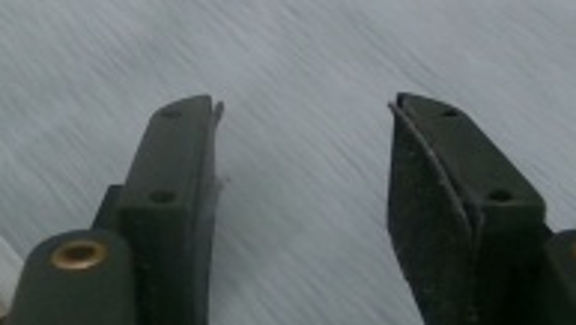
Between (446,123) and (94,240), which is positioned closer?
(94,240)

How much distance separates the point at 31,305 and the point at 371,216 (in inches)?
4.60

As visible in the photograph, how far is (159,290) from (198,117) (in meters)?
0.028

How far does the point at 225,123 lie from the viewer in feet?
0.552

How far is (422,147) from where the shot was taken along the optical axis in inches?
3.55

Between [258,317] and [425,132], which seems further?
[258,317]

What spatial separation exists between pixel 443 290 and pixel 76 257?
0.046 metres

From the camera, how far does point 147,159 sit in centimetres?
8.3

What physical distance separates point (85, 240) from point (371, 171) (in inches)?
4.51

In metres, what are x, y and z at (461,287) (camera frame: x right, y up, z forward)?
(0.020, -0.015, 0.080)

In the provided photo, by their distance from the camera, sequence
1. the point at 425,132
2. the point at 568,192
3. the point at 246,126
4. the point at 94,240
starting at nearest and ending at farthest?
the point at 94,240 < the point at 425,132 < the point at 246,126 < the point at 568,192

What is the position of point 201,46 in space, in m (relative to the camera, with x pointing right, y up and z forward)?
(-0.024, 0.032, 0.177)

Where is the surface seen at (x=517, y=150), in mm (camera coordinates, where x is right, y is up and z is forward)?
(69, 4, 200)

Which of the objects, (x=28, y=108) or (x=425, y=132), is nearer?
(x=425, y=132)

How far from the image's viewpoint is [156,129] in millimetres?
91

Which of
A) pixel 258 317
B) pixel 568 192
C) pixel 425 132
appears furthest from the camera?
pixel 568 192

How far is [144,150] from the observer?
86 mm

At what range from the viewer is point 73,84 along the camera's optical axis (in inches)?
6.16

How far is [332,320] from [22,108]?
0.287 feet

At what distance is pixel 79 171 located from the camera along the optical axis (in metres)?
0.147

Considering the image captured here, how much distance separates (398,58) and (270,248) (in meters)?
0.079

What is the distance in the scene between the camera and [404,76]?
0.199 m

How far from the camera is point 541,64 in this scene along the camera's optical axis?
22.3 cm
